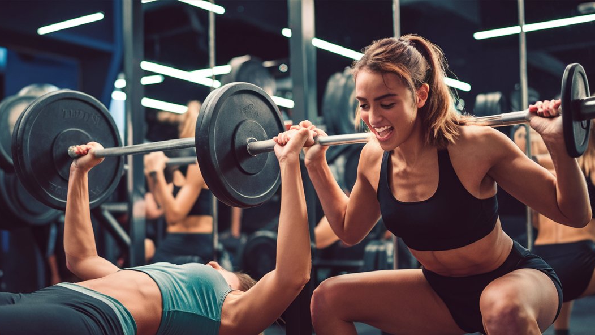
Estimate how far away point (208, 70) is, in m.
4.543
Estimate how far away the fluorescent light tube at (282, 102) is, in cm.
570.3
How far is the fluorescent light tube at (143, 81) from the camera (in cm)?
448.4
